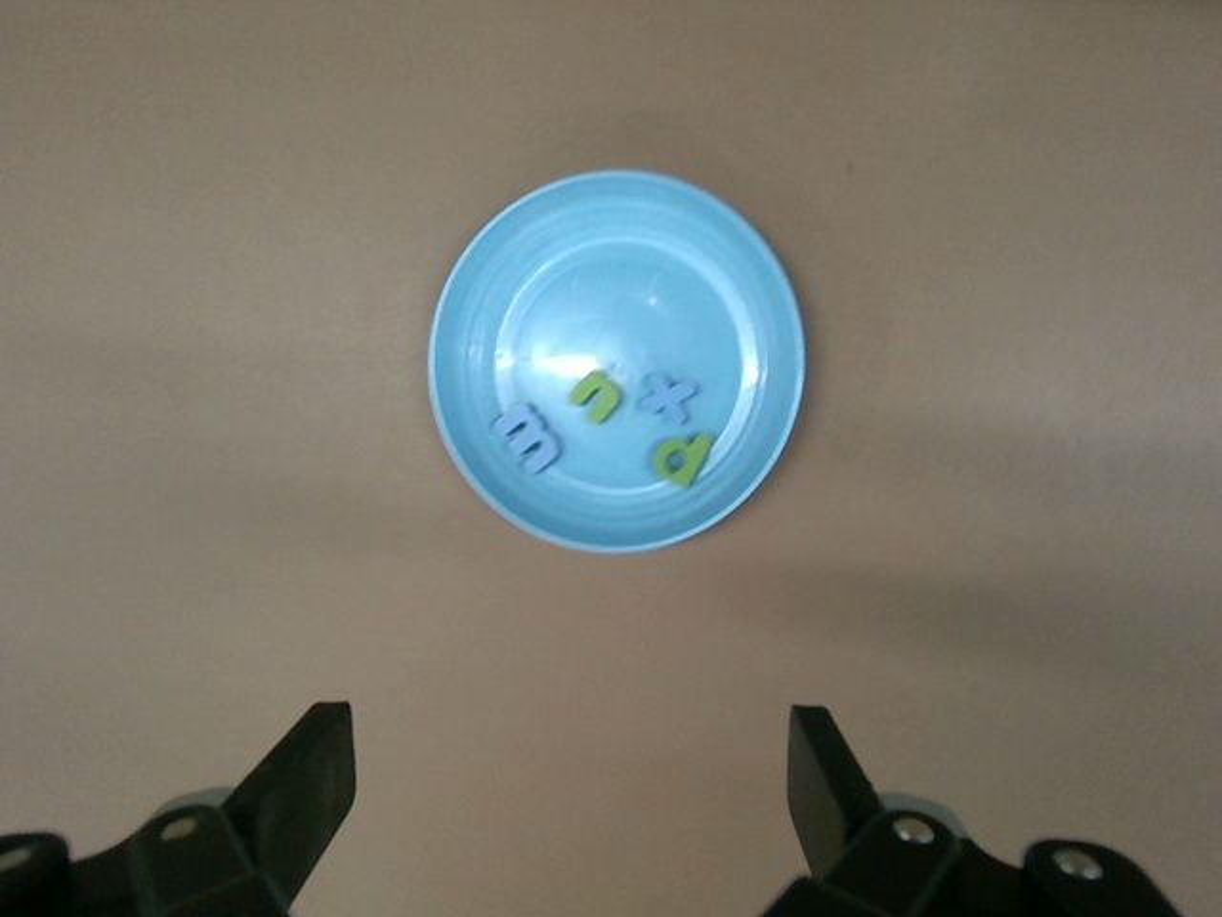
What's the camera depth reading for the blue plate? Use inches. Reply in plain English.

About 16.2in from the camera.

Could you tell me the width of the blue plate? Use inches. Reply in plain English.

I'd put it at 7.8in.

